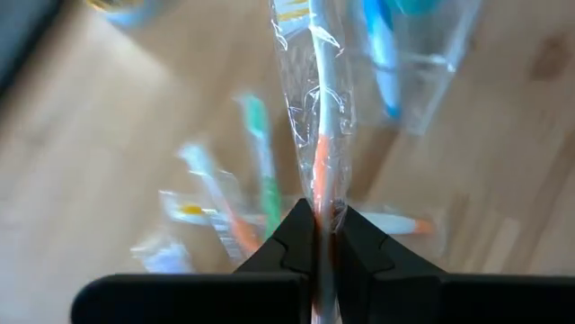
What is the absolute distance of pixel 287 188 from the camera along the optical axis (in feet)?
0.725

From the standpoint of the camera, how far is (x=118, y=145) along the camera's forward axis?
27.9 centimetres

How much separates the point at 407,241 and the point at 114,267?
0.234 metres

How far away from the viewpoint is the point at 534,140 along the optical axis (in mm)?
188

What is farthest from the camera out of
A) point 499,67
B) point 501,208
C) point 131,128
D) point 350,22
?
point 131,128

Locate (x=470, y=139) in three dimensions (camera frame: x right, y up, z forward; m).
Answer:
(0.124, 0.017, 0.199)

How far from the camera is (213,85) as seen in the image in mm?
268

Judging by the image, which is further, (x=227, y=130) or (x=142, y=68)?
(x=142, y=68)

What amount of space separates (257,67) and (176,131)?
0.308 feet

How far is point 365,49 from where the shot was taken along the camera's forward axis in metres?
0.236

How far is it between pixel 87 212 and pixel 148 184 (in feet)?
0.221

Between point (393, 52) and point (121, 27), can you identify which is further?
point (121, 27)

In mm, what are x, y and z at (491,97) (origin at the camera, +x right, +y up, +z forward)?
(142, 47, 202)

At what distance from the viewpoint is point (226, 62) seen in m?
0.271

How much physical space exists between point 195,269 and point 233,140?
0.106 meters

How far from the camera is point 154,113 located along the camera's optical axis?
10.92 inches

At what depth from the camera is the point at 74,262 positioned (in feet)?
0.835
